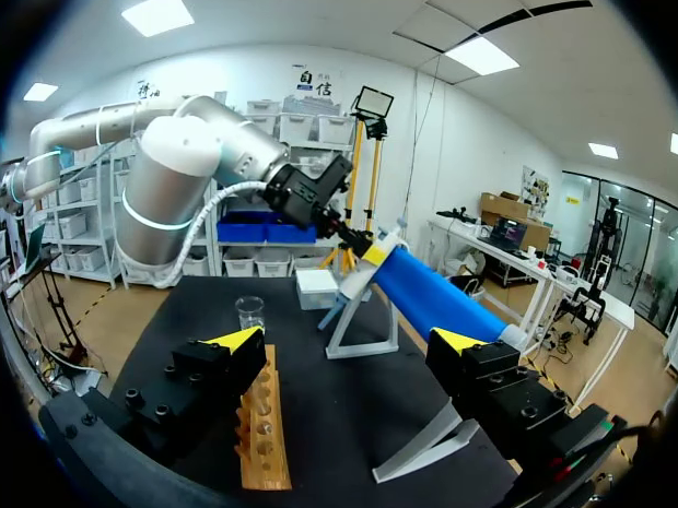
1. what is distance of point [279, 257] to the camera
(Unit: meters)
2.197 meters.
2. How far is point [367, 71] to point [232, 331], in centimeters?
271.8 centimeters.
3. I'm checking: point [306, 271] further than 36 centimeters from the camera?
Yep.
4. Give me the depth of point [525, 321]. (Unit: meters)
1.224 meters.
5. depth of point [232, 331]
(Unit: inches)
19.6 inches.
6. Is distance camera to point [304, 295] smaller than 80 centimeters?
Yep.
